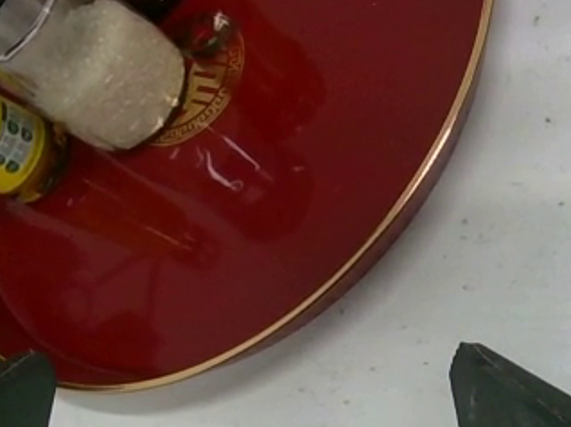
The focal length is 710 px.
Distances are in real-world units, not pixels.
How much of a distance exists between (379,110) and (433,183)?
4.2 cm

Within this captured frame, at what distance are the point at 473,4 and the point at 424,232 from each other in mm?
87

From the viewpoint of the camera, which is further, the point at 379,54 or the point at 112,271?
the point at 112,271

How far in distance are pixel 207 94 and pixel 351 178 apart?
90 millimetres

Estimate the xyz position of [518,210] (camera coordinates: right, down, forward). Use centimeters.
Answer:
(7.6, -0.1, 23.4)

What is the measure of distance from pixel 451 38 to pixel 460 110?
0.153ft

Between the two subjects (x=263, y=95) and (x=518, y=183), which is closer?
(x=518, y=183)

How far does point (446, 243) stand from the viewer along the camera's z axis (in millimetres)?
243

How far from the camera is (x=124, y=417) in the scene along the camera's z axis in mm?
284

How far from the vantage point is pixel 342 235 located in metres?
0.258

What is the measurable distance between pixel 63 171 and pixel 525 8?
0.224 m

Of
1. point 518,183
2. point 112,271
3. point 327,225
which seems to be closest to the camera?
point 518,183

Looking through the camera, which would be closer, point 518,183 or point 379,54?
point 518,183

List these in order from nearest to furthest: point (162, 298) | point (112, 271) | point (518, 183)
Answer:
point (518, 183), point (162, 298), point (112, 271)

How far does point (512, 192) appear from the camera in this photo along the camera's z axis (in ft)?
0.779

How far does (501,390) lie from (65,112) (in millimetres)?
241

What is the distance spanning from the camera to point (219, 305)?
0.897 feet

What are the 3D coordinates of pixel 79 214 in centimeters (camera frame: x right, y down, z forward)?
(-9.8, 0.1, 33.7)

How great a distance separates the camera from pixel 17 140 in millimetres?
329

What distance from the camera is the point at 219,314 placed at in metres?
0.272

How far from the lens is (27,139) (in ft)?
1.094

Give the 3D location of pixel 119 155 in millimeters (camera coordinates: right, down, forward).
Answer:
(-79, -27, 338)

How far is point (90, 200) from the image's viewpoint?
0.336 m
